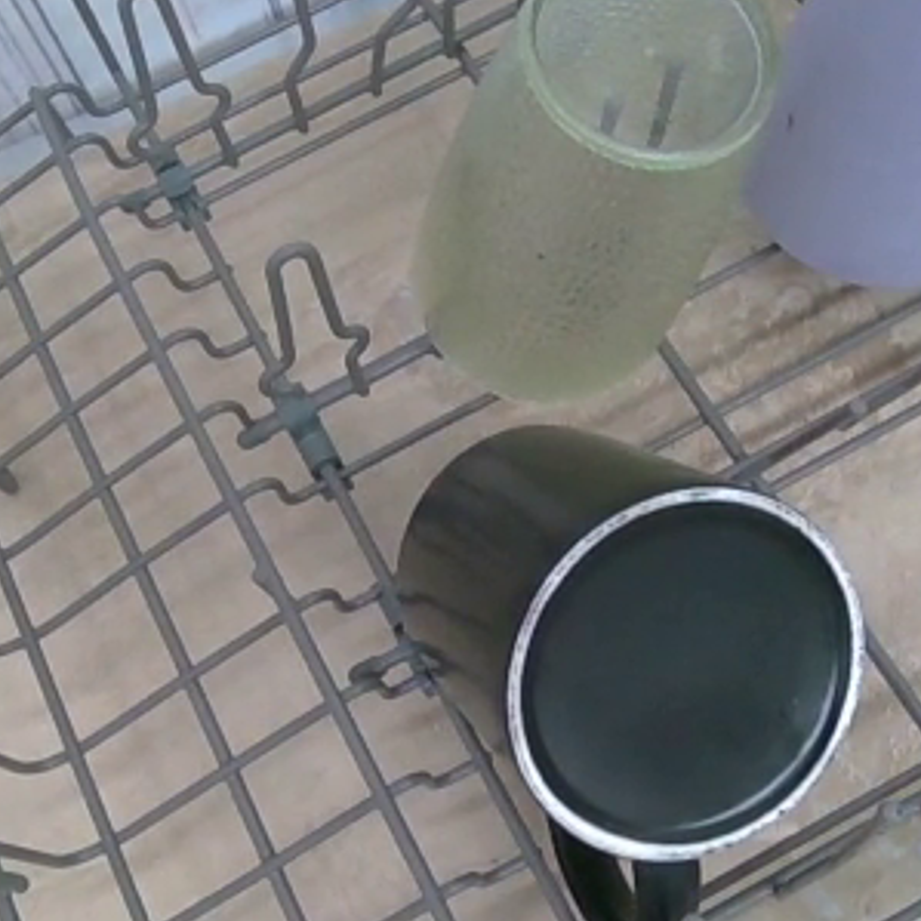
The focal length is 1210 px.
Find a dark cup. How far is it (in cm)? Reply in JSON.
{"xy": [639, 626], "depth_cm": 24.3}
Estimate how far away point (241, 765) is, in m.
0.339
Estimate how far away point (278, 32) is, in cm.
47.0
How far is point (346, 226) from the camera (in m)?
0.438
